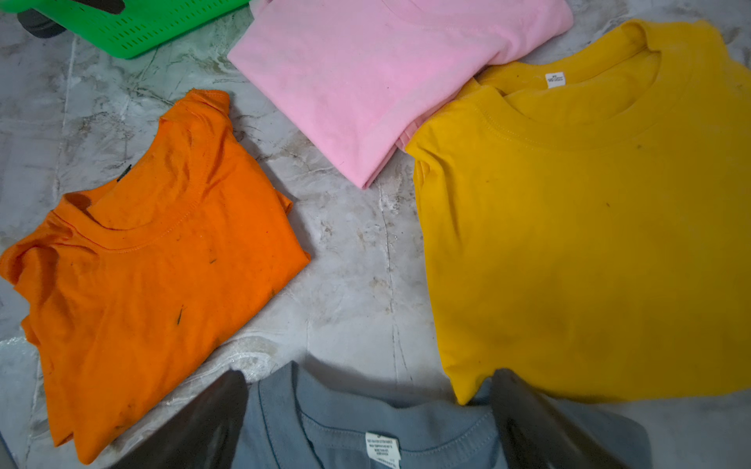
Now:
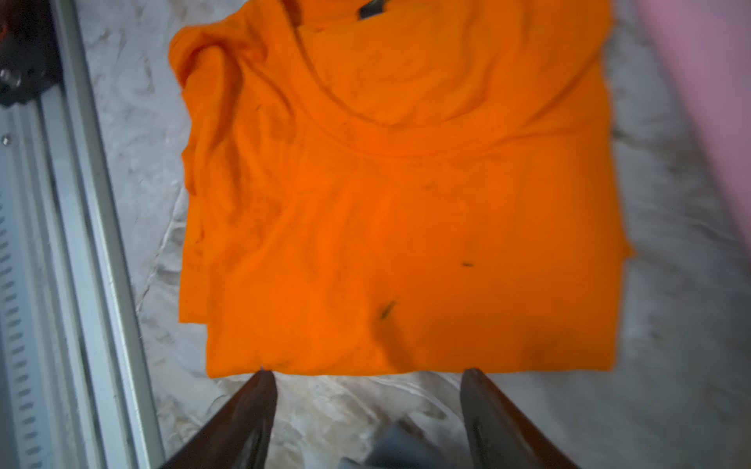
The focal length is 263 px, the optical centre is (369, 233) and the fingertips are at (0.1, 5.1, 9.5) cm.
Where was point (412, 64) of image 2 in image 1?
[146, 188]
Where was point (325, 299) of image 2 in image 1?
[143, 341]
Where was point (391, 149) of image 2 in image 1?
[153, 234]
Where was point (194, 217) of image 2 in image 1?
[44, 358]
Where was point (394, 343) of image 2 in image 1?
[191, 332]
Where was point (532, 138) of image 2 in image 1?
[218, 183]
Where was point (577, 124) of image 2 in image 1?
[233, 165]
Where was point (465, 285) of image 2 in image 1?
[215, 272]
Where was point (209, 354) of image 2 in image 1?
[78, 446]
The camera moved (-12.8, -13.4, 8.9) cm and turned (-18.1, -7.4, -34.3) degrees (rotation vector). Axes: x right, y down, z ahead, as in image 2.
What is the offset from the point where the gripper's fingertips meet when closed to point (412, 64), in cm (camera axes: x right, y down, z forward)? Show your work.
Same point in image 1: (146, 188)
Lens distortion: small
Corrected for the turn = (146, 188) rotated by (18.1, 7.4, 34.3) degrees = (255, -19)
Shift in x = 255 - 412 = -157 px
Pixels from centre = 255 - 369 = -114 px
Depth = (focal length * move right - pixels from centre * move ahead) / shift = (263 * (-12.8) - (-114) * 8.9) / (-157) = (-3366.4 - (-1014.6)) / (-157) = -2351.8 / (-157) = 15.0 cm
Right of the camera: about 2.4 cm
Down from the camera: about -9.0 cm
From the fingertips = (right, down, depth) - fingertips = (2.4, -9.0, 15.0) - (0.1, 5.1, 9.5) = (2.3, -14.1, 5.5) cm
Is that point where the fingertips would close? no
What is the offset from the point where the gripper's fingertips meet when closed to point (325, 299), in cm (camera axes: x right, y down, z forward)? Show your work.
Same point in image 1: (143, 341)
Lens distortion: small
Corrected for the turn = (143, 341) rotated by (18.1, 7.4, 34.3) degrees = (199, 132)
Shift in y = 132 - 299 = -167 px
Pixels from centre = 132 - 233 = -101 px
Depth = (focal length * move down - pixels from centre * move ahead) / shift = (263 * (-13.4) - (-101) * 8.9) / (-167) = (-3524.2 - (-898.9)) / (-167) = -2625.3 / (-167) = 15.7 cm
Right of the camera: about -2.6 cm
Down from the camera: about 3.7 cm
From the fingertips = (right, down, depth) - fingertips = (-2.6, 3.7, 15.7) - (0.1, 5.1, 9.5) = (-2.7, -1.4, 6.2) cm
Is that point where the fingertips would close? no
